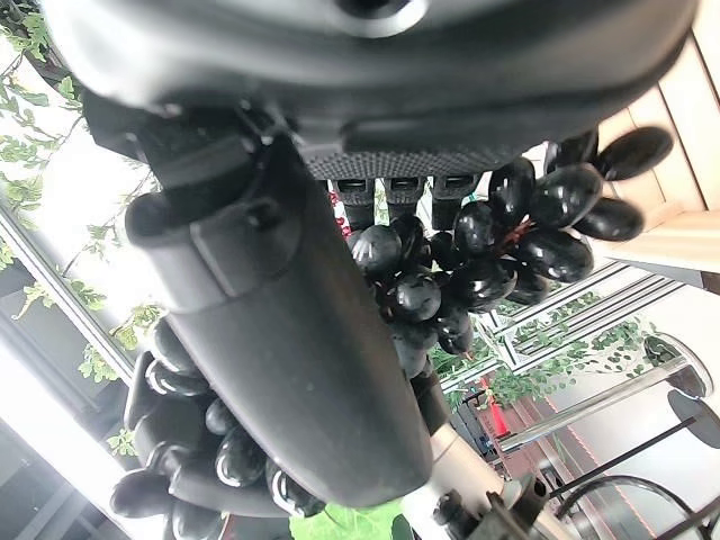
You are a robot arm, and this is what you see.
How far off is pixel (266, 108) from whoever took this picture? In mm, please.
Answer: Depth: 56 mm.
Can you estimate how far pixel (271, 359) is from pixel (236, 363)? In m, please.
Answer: Just about 0.007 m.
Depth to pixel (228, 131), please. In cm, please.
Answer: Its depth is about 5.8 cm.
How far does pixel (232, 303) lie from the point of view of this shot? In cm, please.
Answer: It's 6.8 cm away.
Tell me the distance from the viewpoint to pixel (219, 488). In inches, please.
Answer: About 5.6 in from the camera.
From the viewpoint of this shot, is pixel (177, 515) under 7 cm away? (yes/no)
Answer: No.
